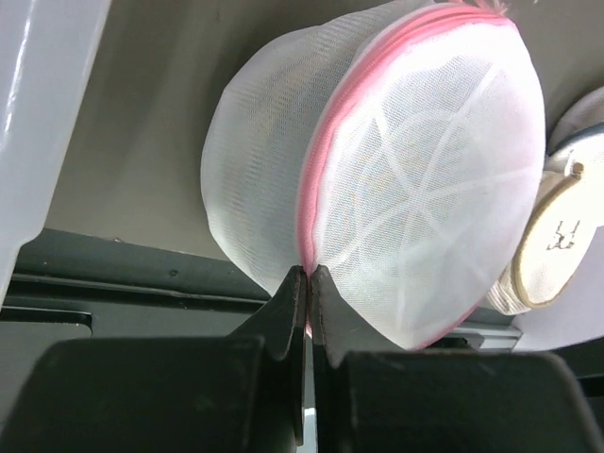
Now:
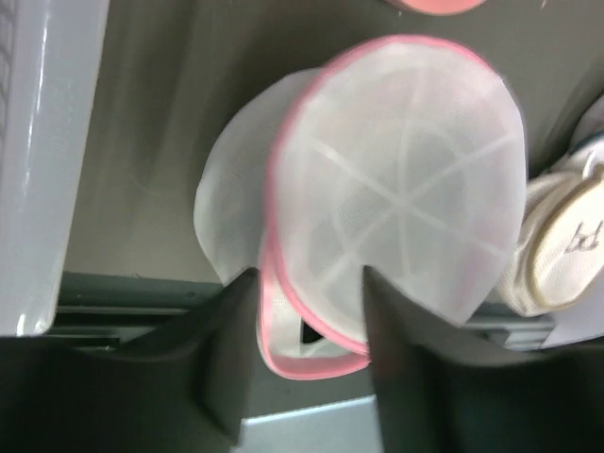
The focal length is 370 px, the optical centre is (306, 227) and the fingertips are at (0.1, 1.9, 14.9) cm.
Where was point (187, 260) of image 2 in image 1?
[178, 228]
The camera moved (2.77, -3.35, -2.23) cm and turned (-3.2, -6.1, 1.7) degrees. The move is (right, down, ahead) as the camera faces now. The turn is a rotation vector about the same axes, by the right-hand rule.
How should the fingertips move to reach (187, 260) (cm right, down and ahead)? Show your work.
Match in image 1: (178, 228)
Lens distortion: small
With the camera's turn undone = (178, 228) rotated by (3.2, 6.1, -1.7) degrees = (220, 211)
Shift in y = 211 - 260 = -49 px
Pixels from centre = 211 - 227 = -16 px
Depth = (focal length · move down - pixels from centre · move ahead) / shift = (370 · (-3.35) - (-16) · (-2.23)) / (-49) = (-1239.5 - 35.68) / (-49) = -1275.18 / (-49) = 26.0 cm
Right of the camera = (x - centre x) · depth / focal length = (187 - 306) · 26.0 / 370 = -8.4 cm
Down from the camera = (y - centre y) · depth / focal length = (260 - 227) · 26.0 / 370 = 2.3 cm
From the fingertips = (right, down, depth) - fingertips = (-8.4, 2.3, 26.0) - (0.1, 1.9, 14.9) = (-8.5, 0.4, 11.1) cm
Between the fingers? no
